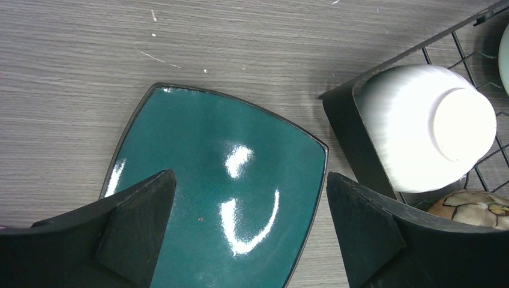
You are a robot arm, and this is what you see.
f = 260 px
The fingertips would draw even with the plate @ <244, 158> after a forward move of 6 cm.
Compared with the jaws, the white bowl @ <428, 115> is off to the right.
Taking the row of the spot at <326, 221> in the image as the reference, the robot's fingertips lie above it.
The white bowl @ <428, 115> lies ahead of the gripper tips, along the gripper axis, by 5 cm.
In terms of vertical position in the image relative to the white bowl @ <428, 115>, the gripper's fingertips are further down.
